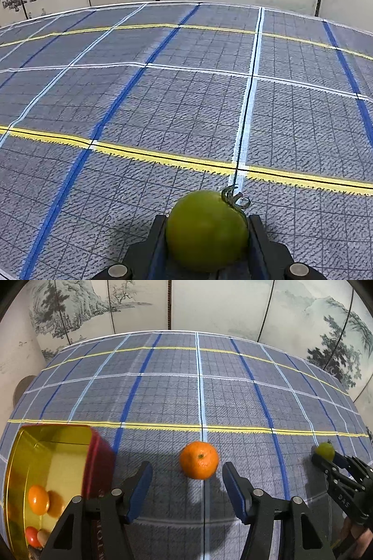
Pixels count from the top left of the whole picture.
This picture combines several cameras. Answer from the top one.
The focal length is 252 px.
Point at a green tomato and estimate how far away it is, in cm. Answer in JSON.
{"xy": [207, 230], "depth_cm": 9.6}
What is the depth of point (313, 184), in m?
0.14
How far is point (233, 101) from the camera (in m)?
0.19
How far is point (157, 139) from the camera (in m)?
0.17
